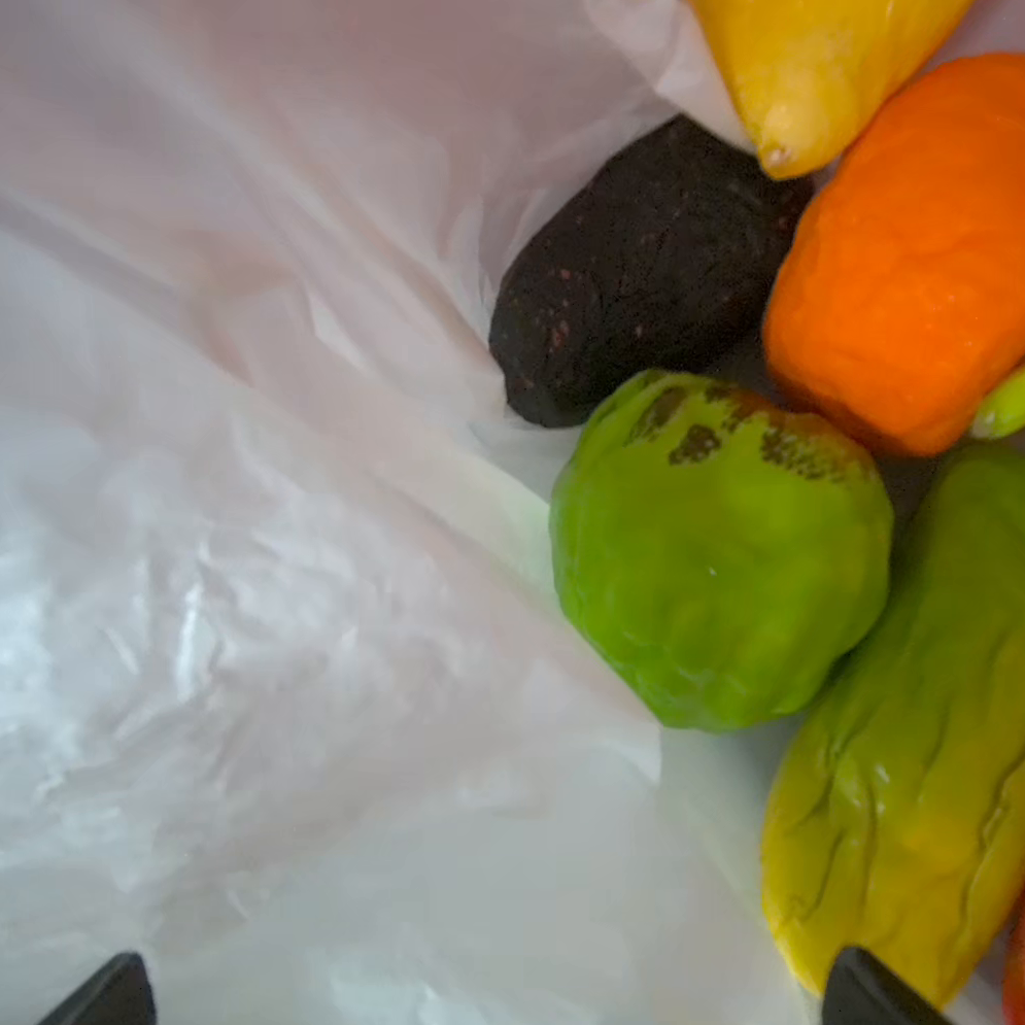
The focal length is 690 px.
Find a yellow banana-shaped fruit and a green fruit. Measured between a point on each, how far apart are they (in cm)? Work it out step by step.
Yellow banana-shaped fruit: pixel (816, 61), depth ≈ 14.3 cm
Green fruit: pixel (720, 507), depth ≈ 14.6 cm
Gap across the image ≈ 8.8 cm
Depth gap = 14.6 - 14.3 = 0.3 cm
Distance = sqrt(gap across the image^2 + depth gap^2) = sqrt(8.8^2 + 0.3^2) = 8.8 cm
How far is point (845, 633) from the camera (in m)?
0.149
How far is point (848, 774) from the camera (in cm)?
15.5
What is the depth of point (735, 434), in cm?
14.9
